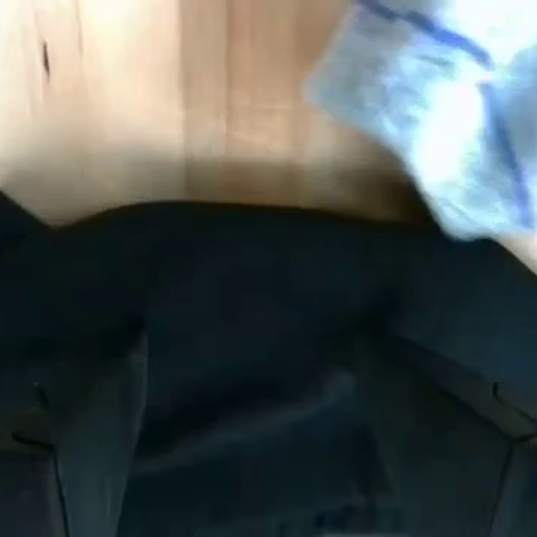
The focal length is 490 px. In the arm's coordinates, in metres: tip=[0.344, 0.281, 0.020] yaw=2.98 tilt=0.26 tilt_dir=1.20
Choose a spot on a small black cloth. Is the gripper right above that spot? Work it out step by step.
Small black cloth: at (218, 312)
Spot straight below the gripper: (263, 341)
Gap right in the picture ≈ -0.010 m
Gap up in the picture ≈ 0.006 m
Picture right, in the arm's axes = (cos(yaw), sin(yaw)) = (cos(2.98), sin(2.98)) = (-0.987, 0.161)
Picture up, in the arm's axes = (-sin(yaw), cos(yaw)) = (-0.161, -0.987)
Move = gap right · picture right + gap up · picture up = -0.010 · (-0.987, 0.161) + 0.006 · (-0.161, -0.987) = (0.009, -0.008) m
Goal = tip + move = (0.344, 0.281) + (0.009, -0.008) = (0.353, 0.273) m
Distance to move = √(0.009² + (-0.008)²) = 0.012 m
Lined up (within 0.02 m)? 0.012 < 0.02, so yes
